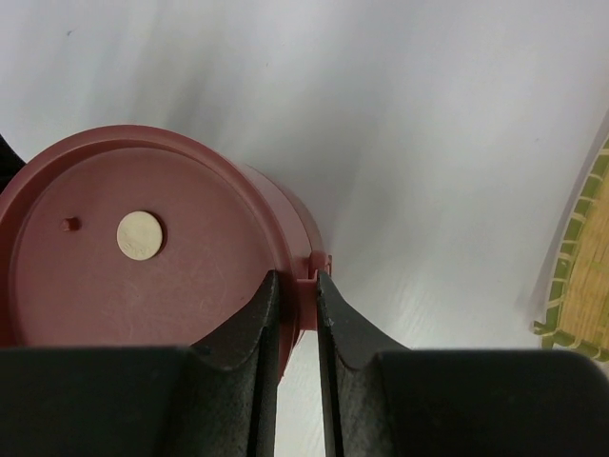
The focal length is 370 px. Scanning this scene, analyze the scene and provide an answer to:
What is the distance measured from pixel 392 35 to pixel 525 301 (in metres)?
0.228

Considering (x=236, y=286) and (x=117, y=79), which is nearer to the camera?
(x=236, y=286)

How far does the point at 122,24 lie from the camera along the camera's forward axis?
0.326 meters

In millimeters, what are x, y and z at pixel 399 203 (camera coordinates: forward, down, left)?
(292, -20, -76)

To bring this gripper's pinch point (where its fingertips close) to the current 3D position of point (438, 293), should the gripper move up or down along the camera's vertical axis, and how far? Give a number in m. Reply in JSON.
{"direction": "down", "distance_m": 0.029}

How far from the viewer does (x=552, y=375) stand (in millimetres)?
32

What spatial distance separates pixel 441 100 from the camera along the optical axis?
0.933 feet

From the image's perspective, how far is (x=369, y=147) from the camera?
0.965ft

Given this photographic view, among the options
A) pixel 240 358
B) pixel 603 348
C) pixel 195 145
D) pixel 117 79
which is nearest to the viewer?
pixel 240 358

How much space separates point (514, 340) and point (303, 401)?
0.174 metres

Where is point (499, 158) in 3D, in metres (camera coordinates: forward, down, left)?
(0.279, -0.053, -0.148)

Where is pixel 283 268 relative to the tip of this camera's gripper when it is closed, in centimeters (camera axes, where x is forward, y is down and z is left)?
(-1.0, -0.6, 0.5)

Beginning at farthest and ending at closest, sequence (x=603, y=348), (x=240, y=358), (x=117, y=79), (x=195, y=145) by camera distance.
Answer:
1. (x=117, y=79)
2. (x=603, y=348)
3. (x=195, y=145)
4. (x=240, y=358)

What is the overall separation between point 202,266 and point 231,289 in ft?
0.053

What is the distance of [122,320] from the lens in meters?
0.164

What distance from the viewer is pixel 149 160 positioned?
0.157 m

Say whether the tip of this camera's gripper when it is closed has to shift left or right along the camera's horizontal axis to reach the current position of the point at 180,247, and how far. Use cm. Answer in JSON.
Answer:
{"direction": "left", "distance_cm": 5.0}

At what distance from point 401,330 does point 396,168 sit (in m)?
0.129

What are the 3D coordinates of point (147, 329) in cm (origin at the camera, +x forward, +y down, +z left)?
(16.3, 4.4, 6.8)

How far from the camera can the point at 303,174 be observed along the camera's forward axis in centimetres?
30.4

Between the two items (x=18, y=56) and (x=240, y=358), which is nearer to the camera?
(x=240, y=358)

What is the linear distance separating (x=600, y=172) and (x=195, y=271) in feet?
0.926

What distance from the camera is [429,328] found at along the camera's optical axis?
29.2 cm

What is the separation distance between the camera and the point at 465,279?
0.937ft

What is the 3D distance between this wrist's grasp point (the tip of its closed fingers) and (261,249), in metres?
0.019

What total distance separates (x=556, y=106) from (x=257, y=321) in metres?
0.289

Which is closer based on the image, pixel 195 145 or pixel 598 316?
pixel 195 145
